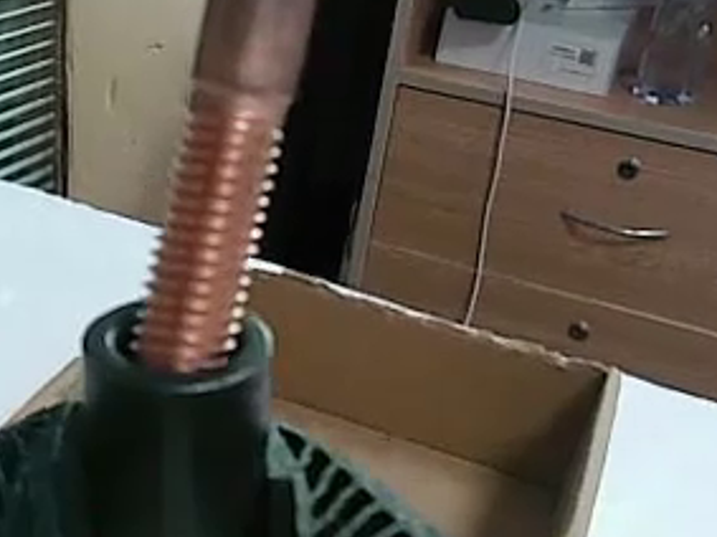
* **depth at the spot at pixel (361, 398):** 16.2 in.
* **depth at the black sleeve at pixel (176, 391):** 4.5 in.
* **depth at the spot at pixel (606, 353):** 46.7 in.
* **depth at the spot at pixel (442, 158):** 45.4 in.
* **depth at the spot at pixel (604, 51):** 44.6 in.
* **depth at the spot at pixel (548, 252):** 45.8 in.
